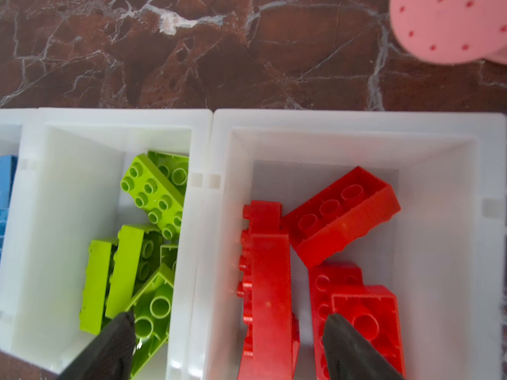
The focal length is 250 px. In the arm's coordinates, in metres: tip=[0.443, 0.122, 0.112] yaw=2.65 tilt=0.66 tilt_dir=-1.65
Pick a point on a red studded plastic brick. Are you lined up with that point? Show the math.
Red studded plastic brick: pixel (270, 349)
Where the gripper would land if lowered straight down: (245, 292)
Error right in the image: about 0.012 m
Error up in the image: about -0.023 m
Image right, in the arm's axes = (cos(yaw), sin(yaw)) = (cos(2.65), sin(2.65)) = (-0.882, 0.472)
Image up, in the arm's axes = (-sin(yaw), cos(yaw)) = (-0.472, -0.882)
Move = error right * image right + error up * image up = 0.012 * (-0.882, 0.472) + (-0.023) * (-0.472, -0.882) = (0.000, 0.026) m
Goal = tip + move = (0.443, 0.122) + (0.000, 0.026) = (0.443, 0.148) m
Length of the move = sqrt(0.000^2 + 0.026^2) = 0.026 m
Lined up (within 0.02 m)? 0.026 >= 0.02, so no
